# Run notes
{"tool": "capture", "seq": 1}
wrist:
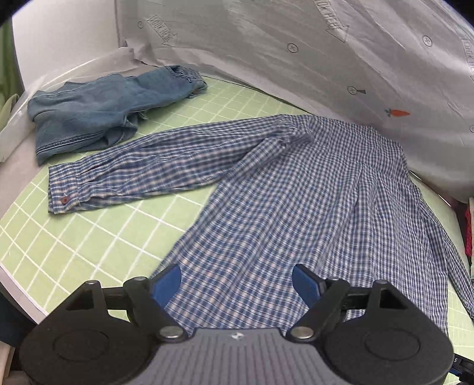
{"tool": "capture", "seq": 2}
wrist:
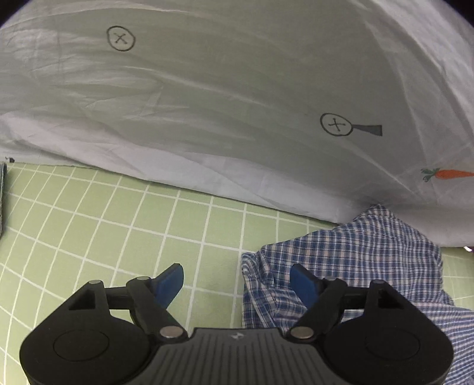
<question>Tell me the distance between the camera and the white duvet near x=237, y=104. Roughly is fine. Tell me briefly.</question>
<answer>Depth: 167 mm.</answer>
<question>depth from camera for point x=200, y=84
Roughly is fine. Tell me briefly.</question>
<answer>Approximately 155 mm.</answer>
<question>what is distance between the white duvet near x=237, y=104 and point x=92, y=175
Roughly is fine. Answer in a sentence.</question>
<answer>That's roughly 207 mm.</answer>
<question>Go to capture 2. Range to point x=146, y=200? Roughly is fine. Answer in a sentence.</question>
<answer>Its depth is about 238 mm.</answer>
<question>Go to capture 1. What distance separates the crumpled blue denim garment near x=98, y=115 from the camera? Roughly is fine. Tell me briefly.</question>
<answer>About 296 mm from the camera.</answer>
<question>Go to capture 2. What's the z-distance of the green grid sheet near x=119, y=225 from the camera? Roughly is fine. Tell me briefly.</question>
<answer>Roughly 213 mm from the viewpoint.</answer>
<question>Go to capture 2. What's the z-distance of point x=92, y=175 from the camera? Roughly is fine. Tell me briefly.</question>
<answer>Approximately 240 mm.</answer>
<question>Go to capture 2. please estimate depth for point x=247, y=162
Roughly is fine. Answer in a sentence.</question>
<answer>The depth is 232 mm.</answer>
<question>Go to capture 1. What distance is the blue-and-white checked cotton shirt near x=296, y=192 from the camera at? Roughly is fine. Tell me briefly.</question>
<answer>Somewhere near 364 mm.</answer>
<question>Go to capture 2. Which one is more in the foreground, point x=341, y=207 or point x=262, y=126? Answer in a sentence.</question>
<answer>Point x=262, y=126 is nearer the lens.</answer>
